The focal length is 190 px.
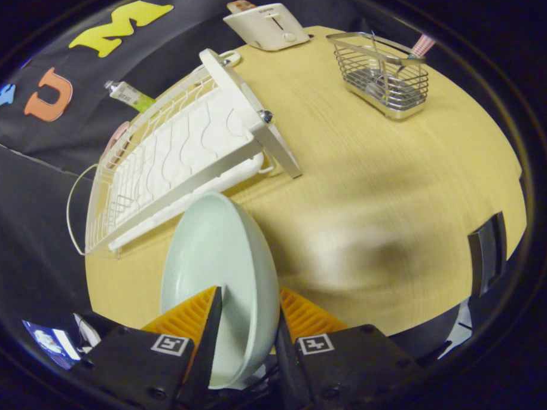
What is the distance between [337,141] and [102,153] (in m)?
1.051

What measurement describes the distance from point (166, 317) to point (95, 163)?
1.119 meters

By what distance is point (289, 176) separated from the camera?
19.4cm

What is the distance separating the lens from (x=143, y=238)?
0.259 meters

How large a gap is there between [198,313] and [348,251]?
128mm

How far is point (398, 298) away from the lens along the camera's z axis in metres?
0.118

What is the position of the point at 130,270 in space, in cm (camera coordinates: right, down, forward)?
(-25.2, 13.4, 25.5)

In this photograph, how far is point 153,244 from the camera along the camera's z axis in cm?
24.6

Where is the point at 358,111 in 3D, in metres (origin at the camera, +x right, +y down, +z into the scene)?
(0.105, -0.127, 0.186)

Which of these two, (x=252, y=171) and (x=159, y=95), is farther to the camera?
(x=159, y=95)

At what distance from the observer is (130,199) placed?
304 millimetres

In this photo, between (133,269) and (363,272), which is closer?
(363,272)

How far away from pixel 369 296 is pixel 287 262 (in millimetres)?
85

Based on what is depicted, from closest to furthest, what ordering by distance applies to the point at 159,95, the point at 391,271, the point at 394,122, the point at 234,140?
1. the point at 391,271
2. the point at 394,122
3. the point at 234,140
4. the point at 159,95

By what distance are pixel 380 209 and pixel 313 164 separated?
8.2 centimetres

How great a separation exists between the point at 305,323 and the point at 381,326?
96 millimetres

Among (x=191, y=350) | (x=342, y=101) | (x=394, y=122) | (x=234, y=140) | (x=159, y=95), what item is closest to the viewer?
(x=191, y=350)

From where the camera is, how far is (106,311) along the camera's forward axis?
0.875 ft

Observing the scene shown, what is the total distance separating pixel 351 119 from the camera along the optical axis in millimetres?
187

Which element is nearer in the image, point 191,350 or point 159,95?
point 191,350

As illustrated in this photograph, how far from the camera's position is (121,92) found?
11.42 inches

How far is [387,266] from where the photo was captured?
133mm

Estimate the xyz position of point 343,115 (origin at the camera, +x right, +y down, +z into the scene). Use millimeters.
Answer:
(86, -120, 192)
